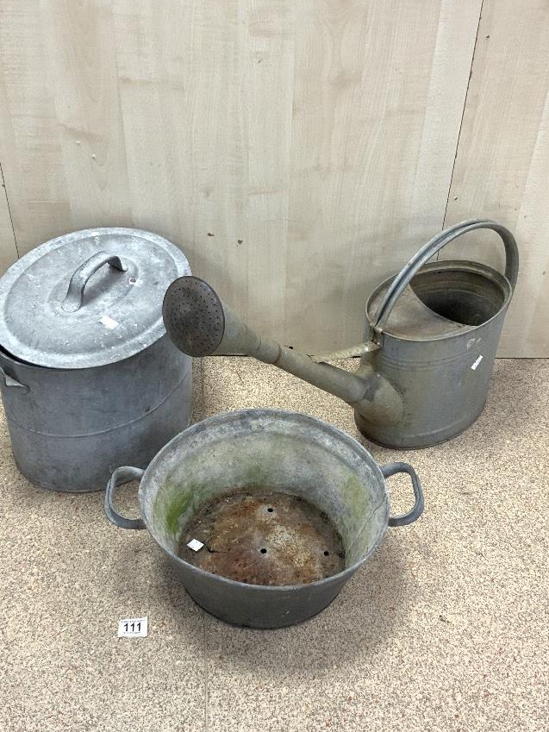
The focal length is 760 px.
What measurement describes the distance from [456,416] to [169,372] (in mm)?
697

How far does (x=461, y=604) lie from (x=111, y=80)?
1337 mm

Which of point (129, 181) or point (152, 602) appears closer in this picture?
point (152, 602)

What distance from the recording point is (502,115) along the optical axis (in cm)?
172

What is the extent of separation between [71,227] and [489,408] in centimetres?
116

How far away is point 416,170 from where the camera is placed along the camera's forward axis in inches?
70.5

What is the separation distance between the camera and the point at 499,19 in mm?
1593

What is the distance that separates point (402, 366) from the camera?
1695mm

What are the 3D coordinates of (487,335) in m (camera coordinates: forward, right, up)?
(1.72, 0.48, 0.07)

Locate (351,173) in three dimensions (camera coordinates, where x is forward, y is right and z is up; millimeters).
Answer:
(1792, 181, 452)

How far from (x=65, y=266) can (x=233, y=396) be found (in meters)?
0.55

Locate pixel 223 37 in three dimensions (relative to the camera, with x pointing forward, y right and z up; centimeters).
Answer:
(161, -11, 69)

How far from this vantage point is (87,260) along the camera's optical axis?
1640mm

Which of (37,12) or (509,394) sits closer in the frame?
(37,12)

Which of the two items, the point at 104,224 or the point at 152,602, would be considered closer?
the point at 152,602

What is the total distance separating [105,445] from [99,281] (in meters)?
0.36

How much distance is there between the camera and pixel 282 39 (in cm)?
161

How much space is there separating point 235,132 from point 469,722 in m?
1.30

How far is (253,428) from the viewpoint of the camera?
5.31ft

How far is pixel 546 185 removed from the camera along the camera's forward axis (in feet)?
5.97

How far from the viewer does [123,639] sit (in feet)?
4.83
